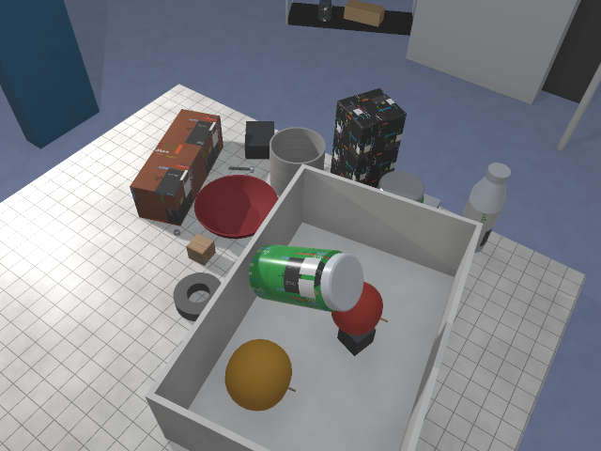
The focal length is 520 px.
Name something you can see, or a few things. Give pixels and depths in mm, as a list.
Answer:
- block (258,139): 916 mm
- box (177,167): 807 mm
- bowl (235,206): 848 mm

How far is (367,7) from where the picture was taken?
100.46 inches

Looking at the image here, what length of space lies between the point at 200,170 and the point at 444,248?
1.334ft

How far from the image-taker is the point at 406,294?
745 mm

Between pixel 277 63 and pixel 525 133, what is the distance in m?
1.099

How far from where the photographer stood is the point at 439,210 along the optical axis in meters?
0.694

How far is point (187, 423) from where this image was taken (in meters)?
0.521

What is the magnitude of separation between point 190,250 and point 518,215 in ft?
4.469

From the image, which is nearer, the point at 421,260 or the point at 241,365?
the point at 241,365

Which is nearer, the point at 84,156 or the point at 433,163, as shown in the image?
the point at 84,156

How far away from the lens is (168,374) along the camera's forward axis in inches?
21.19

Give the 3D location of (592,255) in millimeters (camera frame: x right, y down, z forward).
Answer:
(936, 95, 1671)

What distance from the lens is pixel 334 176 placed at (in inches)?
28.84

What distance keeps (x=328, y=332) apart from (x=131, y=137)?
529 millimetres

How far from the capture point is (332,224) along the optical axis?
80.2 centimetres

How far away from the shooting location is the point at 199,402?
2.082 ft

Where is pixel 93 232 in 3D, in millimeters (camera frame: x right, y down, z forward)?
(-322, 11, 809)

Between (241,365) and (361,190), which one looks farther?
(361,190)
